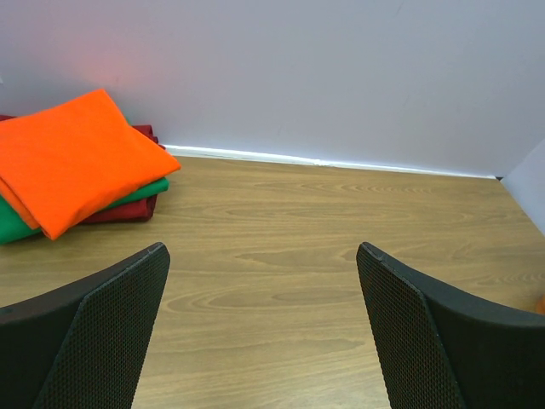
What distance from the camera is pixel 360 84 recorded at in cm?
63.4

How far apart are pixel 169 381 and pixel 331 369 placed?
0.213 m

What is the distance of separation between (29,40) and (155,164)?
0.262 meters

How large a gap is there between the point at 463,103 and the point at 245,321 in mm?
631

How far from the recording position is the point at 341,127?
2.318 ft

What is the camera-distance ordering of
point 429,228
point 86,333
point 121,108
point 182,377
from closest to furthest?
point 86,333
point 182,377
point 121,108
point 429,228

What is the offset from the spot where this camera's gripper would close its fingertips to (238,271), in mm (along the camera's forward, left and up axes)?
(372, 51, -79)

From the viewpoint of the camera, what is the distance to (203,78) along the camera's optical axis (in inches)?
22.91

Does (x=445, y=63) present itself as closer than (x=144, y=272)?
No

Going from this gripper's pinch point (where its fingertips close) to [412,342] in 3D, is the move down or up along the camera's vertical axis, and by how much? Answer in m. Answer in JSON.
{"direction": "down", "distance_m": 0.018}

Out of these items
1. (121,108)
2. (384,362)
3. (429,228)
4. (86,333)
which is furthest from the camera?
(429,228)

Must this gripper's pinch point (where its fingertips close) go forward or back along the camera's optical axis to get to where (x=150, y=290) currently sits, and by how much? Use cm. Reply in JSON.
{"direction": "back", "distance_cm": 2.1}

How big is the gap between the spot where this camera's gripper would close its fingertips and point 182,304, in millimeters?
358

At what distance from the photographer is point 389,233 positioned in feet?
2.164

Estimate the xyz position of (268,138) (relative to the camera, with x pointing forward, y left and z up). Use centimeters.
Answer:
(70.1, 1.3, 14.7)

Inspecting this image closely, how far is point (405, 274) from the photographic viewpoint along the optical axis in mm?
102

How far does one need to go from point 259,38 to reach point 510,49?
477 mm

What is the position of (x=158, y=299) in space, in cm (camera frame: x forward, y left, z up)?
(13.8, 4.8, -3.8)

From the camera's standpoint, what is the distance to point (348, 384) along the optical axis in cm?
44.9

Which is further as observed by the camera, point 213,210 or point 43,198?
point 213,210

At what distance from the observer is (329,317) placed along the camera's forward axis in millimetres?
508

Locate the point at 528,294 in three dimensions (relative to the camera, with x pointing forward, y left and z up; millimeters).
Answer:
(642, -494, -167)

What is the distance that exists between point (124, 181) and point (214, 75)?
24.7 centimetres

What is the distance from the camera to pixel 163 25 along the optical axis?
1.662ft

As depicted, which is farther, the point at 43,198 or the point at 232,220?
the point at 232,220

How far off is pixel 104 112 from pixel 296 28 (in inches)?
13.48

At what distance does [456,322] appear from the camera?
6.9 cm
